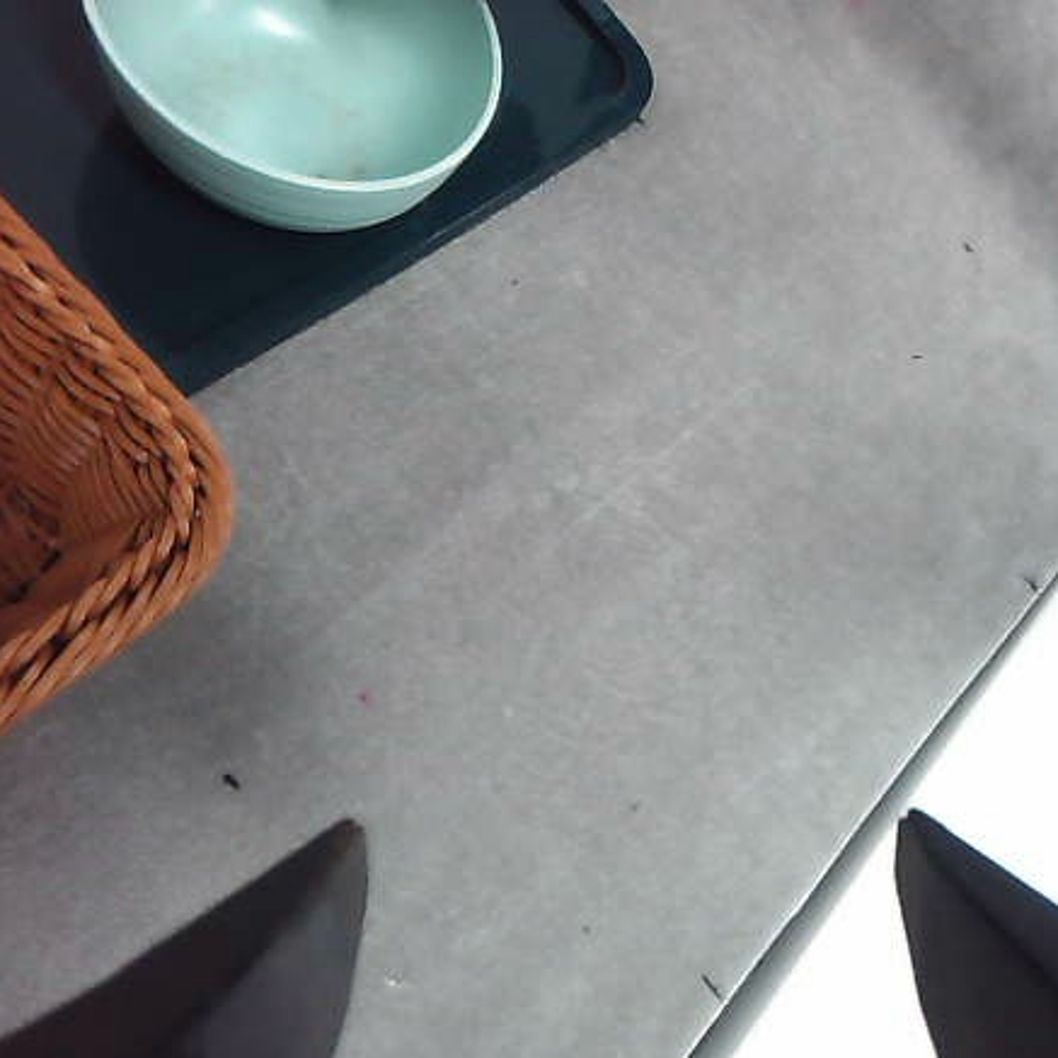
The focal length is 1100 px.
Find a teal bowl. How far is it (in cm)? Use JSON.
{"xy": [318, 115], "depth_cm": 38.0}
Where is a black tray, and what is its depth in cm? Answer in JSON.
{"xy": [207, 284], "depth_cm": 34.6}
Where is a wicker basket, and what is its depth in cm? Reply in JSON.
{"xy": [39, 490], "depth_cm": 29.3}
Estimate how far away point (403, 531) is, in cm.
35.0
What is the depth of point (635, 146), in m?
0.44
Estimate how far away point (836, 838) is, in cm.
38.1
